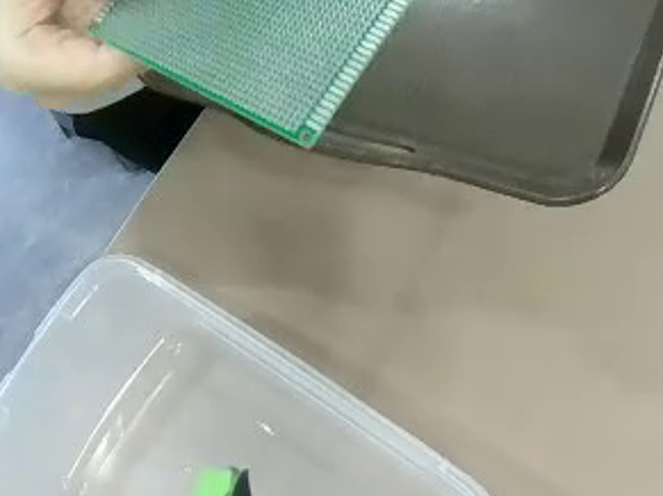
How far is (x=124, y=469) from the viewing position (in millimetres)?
594

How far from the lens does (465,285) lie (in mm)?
587

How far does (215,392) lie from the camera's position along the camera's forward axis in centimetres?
60.1

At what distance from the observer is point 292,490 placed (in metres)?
0.559

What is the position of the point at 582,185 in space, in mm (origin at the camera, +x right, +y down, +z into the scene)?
(120, -30, 382)

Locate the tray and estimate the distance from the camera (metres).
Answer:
[607, 14], 0.422 metres

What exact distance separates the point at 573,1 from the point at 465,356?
0.256 m

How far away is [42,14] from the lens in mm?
356

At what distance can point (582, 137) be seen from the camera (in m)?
0.399

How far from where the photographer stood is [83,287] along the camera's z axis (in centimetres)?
54.4

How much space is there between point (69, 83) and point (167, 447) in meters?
0.326

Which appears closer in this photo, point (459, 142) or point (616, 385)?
point (459, 142)

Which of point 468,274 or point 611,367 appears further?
point 468,274

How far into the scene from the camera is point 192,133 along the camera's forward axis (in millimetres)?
697

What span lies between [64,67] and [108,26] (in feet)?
0.086

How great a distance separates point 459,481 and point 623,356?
175 mm

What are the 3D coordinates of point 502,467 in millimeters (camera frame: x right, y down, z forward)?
(112, 148, 531)

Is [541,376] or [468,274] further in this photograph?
[468,274]
